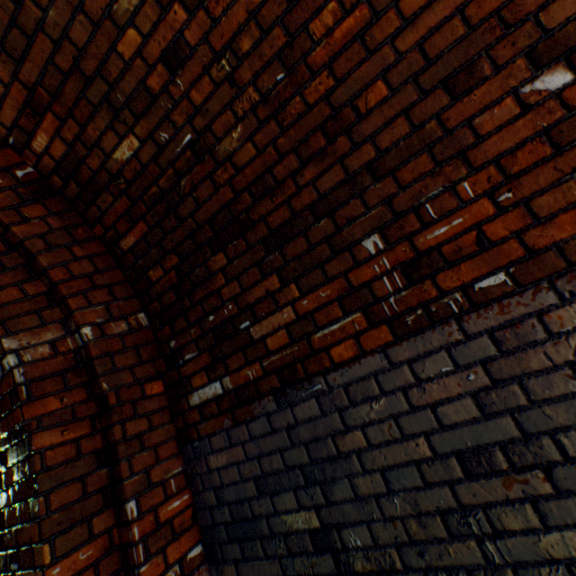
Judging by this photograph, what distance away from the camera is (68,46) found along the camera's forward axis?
1450mm

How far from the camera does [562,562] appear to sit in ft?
3.08

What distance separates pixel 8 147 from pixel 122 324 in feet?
4.20

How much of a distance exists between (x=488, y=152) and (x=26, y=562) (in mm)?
2662

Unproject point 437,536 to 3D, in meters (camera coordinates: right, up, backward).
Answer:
(0.58, -0.96, -1.11)

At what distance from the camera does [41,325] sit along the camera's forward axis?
1.60 m

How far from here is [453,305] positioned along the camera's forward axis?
1.13m

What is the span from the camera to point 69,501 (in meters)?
1.39

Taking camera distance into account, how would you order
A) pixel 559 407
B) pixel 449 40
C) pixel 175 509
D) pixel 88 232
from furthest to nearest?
pixel 88 232, pixel 175 509, pixel 449 40, pixel 559 407

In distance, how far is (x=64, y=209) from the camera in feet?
6.14

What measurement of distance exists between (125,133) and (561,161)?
201 centimetres

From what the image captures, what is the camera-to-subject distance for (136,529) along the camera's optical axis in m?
1.41

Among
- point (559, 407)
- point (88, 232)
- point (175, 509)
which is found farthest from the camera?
point (88, 232)

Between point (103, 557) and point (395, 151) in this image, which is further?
point (103, 557)

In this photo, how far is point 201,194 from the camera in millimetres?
1642

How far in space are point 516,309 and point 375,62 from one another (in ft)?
3.70

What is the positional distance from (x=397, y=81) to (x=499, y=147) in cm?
49

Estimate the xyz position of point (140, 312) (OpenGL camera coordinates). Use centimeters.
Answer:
(-100, -17, -196)

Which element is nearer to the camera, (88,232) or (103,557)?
(103,557)

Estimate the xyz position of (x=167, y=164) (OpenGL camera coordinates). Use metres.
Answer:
(-0.69, 0.71, -1.64)

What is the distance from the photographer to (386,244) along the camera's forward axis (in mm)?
1257

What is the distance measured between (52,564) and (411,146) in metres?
2.36

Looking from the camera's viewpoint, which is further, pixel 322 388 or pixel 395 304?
pixel 322 388
